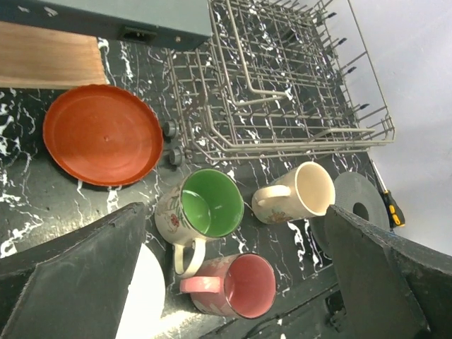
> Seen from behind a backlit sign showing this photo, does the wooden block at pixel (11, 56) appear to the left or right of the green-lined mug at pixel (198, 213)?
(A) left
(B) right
(B)
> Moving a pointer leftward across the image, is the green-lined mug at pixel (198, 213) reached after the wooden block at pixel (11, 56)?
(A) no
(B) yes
(A)
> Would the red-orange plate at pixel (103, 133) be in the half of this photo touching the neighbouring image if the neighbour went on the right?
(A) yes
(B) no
(B)
